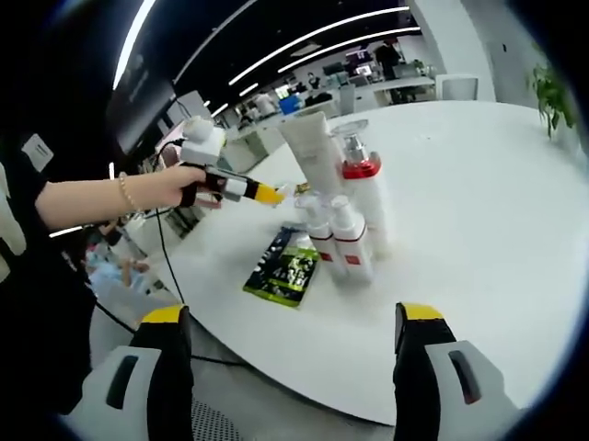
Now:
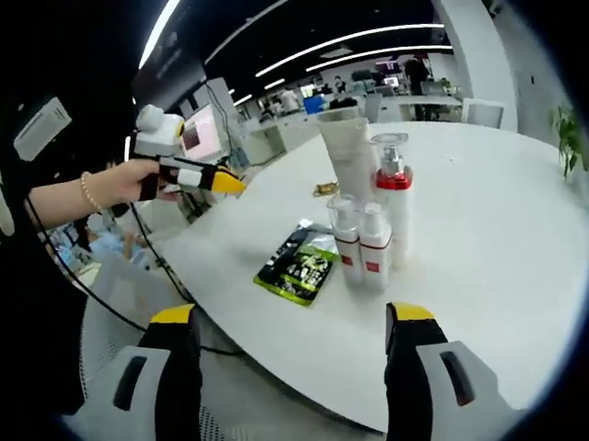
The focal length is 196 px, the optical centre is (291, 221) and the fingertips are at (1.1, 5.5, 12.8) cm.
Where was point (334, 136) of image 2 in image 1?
[295, 134]
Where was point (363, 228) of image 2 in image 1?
[334, 222]
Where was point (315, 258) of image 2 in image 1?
[299, 258]
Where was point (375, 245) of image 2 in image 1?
[349, 238]
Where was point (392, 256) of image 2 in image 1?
[372, 246]
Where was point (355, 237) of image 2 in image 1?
[329, 232]
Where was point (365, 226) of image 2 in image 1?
[336, 220]
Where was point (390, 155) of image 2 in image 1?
[352, 144]
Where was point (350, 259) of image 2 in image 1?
[328, 255]
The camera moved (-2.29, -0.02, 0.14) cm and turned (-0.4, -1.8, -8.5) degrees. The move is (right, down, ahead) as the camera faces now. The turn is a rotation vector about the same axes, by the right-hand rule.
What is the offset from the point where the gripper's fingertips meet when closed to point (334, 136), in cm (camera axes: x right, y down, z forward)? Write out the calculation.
In image 1: (295, 134)
Lens distortion: too large to triangulate
Depth by eye: about 19.5 cm
Right of the camera: about 4.7 cm
Down from the camera: about -9.3 cm
Offset = (right, down, depth) - fingertips = (4.7, -9.3, 19.5) - (1.1, 5.5, 12.8) = (3.6, -14.8, 6.7) cm
If I closed now, would that point be between the fingertips? no
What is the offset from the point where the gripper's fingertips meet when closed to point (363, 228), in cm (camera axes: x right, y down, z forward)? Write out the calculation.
In image 1: (334, 222)
Lens distortion: too large to triangulate
Depth by eye: about 17.3 cm
Right of the camera: about 6.7 cm
Down from the camera: about 0.6 cm
Offset = (right, down, depth) - fingertips = (6.7, 0.6, 17.3) - (1.1, 5.5, 12.8) = (5.6, -4.9, 4.5) cm
If I closed now, would that point be between the fingertips? no
